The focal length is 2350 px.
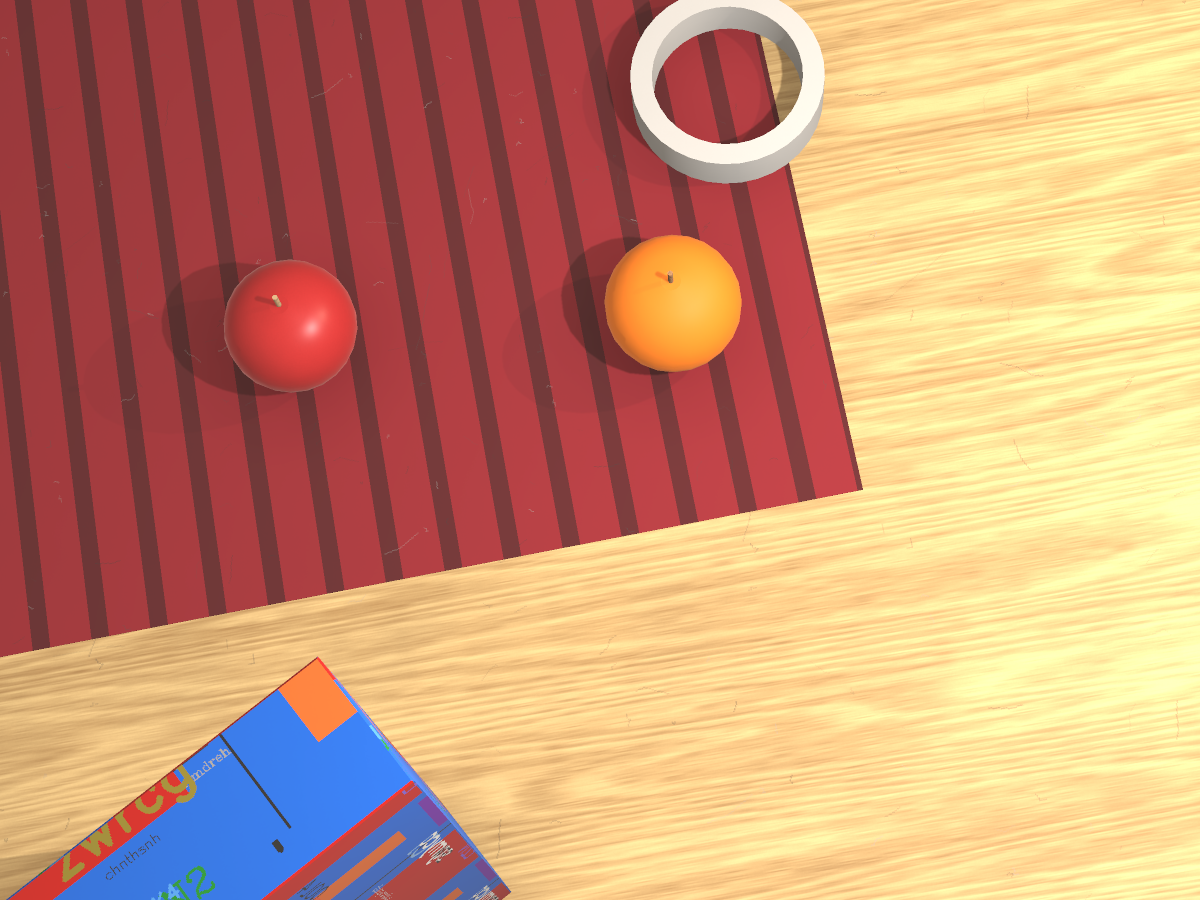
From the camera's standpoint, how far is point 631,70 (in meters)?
1.189

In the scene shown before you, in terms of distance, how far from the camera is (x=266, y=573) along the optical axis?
1149mm

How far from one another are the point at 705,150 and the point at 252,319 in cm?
24.0

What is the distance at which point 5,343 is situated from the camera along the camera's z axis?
1.193m

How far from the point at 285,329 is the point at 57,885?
0.399 metres

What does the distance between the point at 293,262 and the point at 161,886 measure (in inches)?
17.09

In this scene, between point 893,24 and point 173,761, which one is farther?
point 893,24

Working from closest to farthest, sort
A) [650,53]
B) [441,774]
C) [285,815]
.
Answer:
[285,815], [441,774], [650,53]

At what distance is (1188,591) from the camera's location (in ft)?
3.667

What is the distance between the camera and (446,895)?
991mm

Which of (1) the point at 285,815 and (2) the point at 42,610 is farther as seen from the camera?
(2) the point at 42,610

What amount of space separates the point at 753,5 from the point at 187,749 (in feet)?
1.527

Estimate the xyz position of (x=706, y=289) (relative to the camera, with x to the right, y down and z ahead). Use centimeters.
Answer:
(5.0, -7.6, 111.6)

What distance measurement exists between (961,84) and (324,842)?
59.5 centimetres

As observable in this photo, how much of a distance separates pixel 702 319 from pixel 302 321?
0.626 ft

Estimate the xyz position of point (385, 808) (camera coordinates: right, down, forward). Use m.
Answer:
(-0.072, 0.120, 0.787)

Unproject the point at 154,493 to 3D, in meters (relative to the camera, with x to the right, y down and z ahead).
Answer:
(-0.220, 0.022, 1.164)

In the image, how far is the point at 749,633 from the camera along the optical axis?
1125 millimetres

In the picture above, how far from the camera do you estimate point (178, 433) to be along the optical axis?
117.3 centimetres

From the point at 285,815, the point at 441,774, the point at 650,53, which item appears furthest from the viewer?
the point at 650,53

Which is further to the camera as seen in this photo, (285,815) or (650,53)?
(650,53)

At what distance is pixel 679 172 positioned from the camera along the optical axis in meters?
1.197

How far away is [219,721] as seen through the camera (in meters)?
1.129
